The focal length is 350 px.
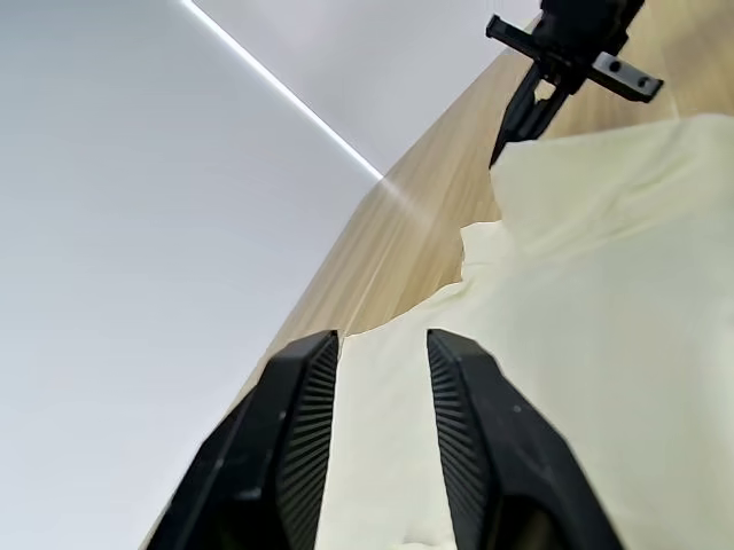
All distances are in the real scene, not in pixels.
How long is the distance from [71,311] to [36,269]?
0.080 meters

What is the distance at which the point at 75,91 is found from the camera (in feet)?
2.124

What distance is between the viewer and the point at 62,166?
0.601m

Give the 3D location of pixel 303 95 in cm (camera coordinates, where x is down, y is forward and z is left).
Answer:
(-54.2, 92.9, 18.5)

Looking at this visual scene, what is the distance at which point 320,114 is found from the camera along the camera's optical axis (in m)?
0.955

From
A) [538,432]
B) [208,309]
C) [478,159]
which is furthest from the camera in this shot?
[208,309]

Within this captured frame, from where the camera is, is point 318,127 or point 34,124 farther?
point 318,127

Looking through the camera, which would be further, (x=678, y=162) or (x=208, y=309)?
(x=208, y=309)

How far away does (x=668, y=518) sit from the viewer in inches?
5.10

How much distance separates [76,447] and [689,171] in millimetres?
789

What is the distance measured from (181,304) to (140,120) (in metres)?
0.386

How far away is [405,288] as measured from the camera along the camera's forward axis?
16.09 inches

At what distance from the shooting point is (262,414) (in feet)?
0.203

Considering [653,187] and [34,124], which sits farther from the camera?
[34,124]

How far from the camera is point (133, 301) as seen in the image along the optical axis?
62.7 cm

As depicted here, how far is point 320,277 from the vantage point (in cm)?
80.1

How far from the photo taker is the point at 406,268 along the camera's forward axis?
1.453 feet

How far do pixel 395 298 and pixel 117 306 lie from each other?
51.5 centimetres

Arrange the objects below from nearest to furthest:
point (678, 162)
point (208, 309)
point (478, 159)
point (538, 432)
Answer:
point (538, 432)
point (678, 162)
point (478, 159)
point (208, 309)

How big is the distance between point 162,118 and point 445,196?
0.636 meters

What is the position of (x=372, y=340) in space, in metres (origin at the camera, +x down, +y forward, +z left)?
(0.048, 0.392, 0.001)

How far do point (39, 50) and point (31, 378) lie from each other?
1.955ft

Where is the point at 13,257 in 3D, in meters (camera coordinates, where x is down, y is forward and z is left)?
(-0.064, 0.528, 0.554)
